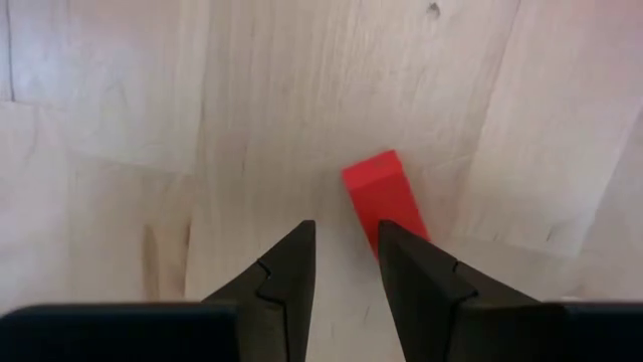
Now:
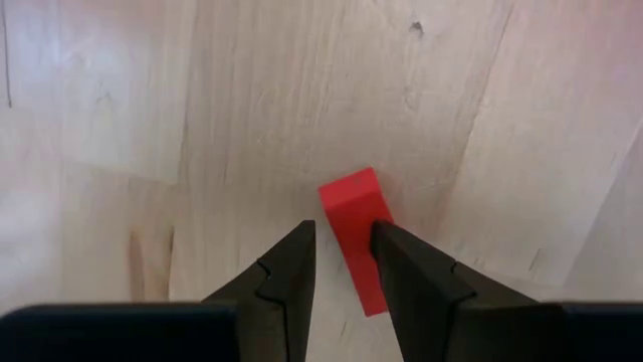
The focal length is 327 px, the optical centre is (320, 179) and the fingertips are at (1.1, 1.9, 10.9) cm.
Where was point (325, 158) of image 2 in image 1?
[346, 140]
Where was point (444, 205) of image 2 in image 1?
[462, 183]
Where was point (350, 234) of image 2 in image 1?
[373, 217]
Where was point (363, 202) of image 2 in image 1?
[385, 184]
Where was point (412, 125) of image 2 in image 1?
[430, 104]
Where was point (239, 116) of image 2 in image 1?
[258, 102]
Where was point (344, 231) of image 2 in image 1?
[367, 213]
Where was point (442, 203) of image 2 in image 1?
[460, 181]
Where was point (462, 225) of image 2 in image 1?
[480, 202]
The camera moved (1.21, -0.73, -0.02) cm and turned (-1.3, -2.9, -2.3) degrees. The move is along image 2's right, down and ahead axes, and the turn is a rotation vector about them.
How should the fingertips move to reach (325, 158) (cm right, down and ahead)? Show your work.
Match in image 1: (346, 140)
Lens distortion: small
With the camera's turn undone = (346, 140) rotated by (1.3, 2.9, 2.3) degrees = (365, 134)
Shift in x = 365 - 325 = 40 px
Pixels from centre = 365 - 320 = 45 px
Depth = (focal length × move right - pixels from centre × move ahead) / shift = (327 × 1.21 - 45 × (-0.02)) / 40 = (395.67 - (-0.9)) / 40 = 396.57 / 40 = 9.9 cm
Right of the camera = (x - centre x) × depth / focal length = (325 - 320) × 9.9 / 327 = 0.2 cm
Down from the camera = (y - centre y) × depth / focal length = (158 - 179) × 9.9 / 327 = -0.6 cm
Offset = (right, down, depth) - fingertips = (0.2, -0.6, 9.9) - (1.1, 1.9, 10.9) = (-0.9, -2.5, -1.0) cm
Between the fingers? no
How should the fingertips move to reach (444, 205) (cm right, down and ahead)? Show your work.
Match in image 1: (462, 183)
Lens distortion: small
With the camera's turn undone = (462, 183) rotated by (1.3, 2.9, 2.3) degrees = (482, 182)
Shift in x = 482 - 444 = 38 px
Pixels from centre = 482 - 320 = 162 px
Depth = (focal length × move right - pixels from centre × move ahead) / shift = (327 × 1.21 - 162 × (-0.02)) / 38 = (395.67 - (-3.24)) / 38 = 398.91 / 38 = 10.5 cm
Right of the camera = (x - centre x) × depth / focal length = (444 - 320) × 10.5 / 327 = 4.0 cm
Down from the camera = (y - centre y) × depth / focal length = (205 - 179) × 10.5 / 327 = 0.8 cm
Offset = (right, down, depth) - fingertips = (4.0, 0.8, 10.5) - (1.1, 1.9, 10.9) = (2.9, -1.1, -0.4) cm
Between the fingers? maybe
